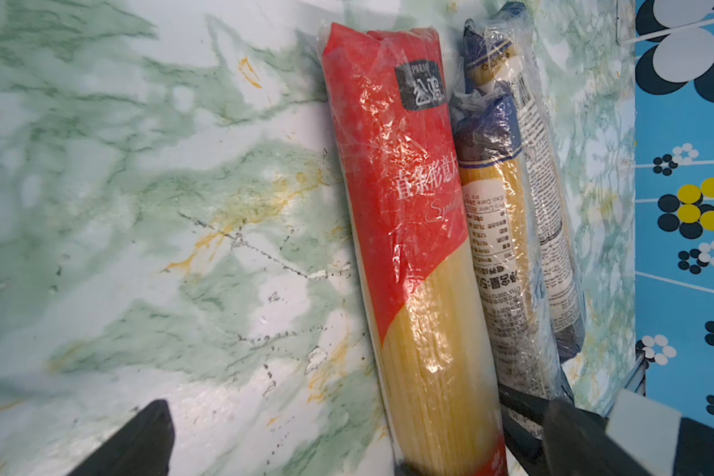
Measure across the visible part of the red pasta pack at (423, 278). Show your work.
Real span ≈ 5.6 cm
Edges: (362, 289), (473, 271)
Apparent span = √((473 - 362)² + (289 - 271)²) = 112 px
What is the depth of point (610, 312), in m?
0.508
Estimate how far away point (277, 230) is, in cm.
16.0
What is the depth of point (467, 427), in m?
0.190
